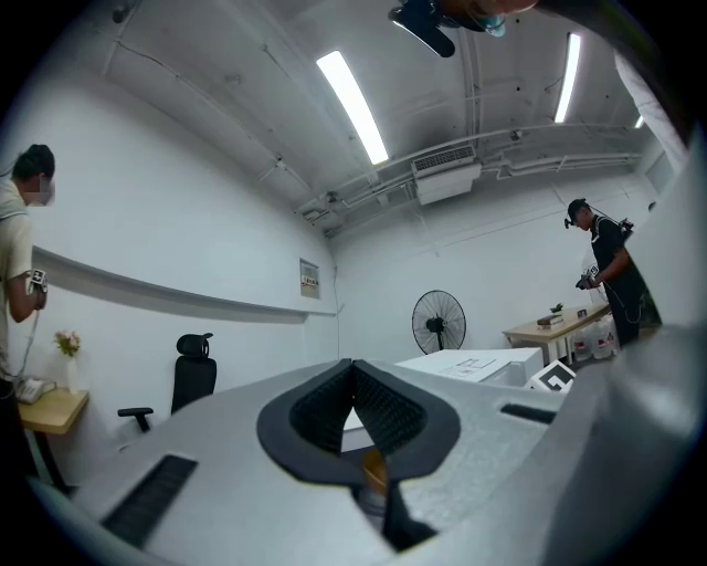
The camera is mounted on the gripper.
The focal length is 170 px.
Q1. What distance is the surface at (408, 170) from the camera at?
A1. 8.0 feet

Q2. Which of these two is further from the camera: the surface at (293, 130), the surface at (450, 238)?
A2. the surface at (450, 238)

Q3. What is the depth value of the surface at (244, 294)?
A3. 4.8 feet

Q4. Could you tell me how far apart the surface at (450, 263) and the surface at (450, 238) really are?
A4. 1.4 feet

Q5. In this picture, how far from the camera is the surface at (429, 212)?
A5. 8.8 feet

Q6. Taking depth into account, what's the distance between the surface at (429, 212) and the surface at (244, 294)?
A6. 9.9 feet

